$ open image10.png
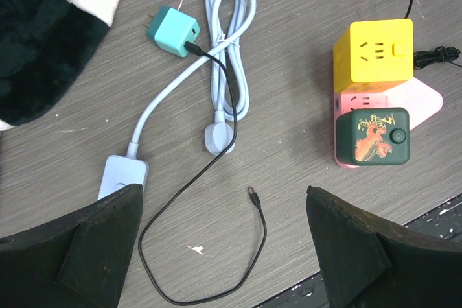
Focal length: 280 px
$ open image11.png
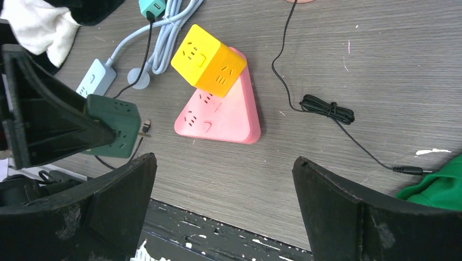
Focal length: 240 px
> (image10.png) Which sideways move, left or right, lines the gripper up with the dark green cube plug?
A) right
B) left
A
